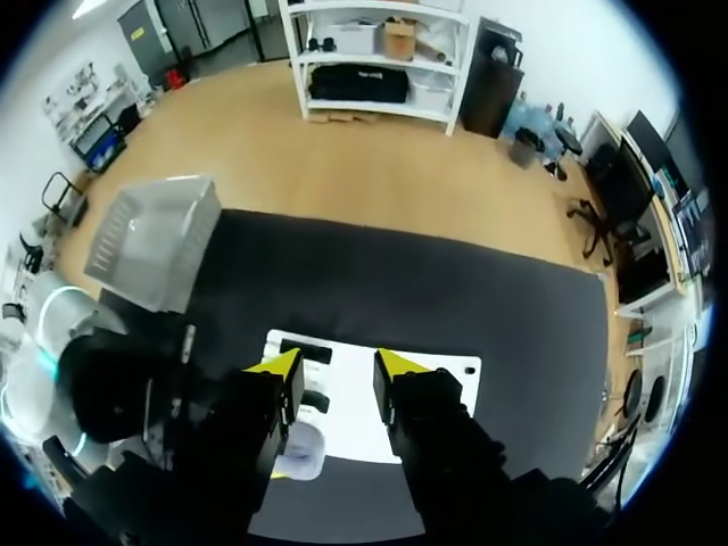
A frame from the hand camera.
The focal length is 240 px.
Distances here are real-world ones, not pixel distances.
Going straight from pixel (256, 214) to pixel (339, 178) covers 108.5 centimeters.
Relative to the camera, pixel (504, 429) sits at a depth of 23.9 centimeters.
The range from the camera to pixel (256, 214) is 39.8 centimeters.
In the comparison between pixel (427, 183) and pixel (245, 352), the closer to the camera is pixel (245, 352).
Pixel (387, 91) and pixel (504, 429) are 191.1 centimeters apart.
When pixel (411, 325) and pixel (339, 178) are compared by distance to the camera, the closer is pixel (411, 325).
